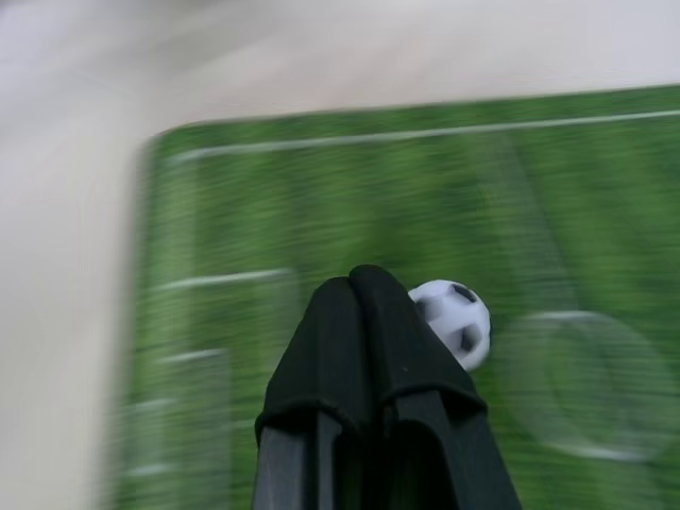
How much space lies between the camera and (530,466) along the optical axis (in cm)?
10.6

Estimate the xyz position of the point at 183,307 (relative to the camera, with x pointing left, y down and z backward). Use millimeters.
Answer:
(45, 16, -125)

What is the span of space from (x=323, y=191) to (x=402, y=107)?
5.2cm

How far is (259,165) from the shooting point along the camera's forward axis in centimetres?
15.2

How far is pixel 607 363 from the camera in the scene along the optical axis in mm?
118

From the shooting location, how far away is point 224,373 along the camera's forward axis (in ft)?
0.381

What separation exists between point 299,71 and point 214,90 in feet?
0.123

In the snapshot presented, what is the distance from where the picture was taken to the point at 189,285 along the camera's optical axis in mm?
129

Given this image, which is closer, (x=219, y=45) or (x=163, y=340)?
(x=163, y=340)

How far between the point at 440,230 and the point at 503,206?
0.96 inches

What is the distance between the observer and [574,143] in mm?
156

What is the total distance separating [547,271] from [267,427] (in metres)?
0.105

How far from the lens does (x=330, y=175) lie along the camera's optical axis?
15.0 cm

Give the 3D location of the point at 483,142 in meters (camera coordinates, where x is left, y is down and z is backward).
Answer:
(-0.056, -0.042, -0.157)

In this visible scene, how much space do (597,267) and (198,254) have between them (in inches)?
5.00

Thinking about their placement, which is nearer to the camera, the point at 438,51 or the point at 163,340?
the point at 163,340

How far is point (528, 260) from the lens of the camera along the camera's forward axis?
5.24 inches

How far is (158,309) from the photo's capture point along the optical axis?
0.125 meters

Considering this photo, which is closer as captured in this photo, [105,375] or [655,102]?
[105,375]

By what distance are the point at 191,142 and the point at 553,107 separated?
5.57 inches

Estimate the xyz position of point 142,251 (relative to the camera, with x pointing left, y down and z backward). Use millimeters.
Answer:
(61, -1, -134)
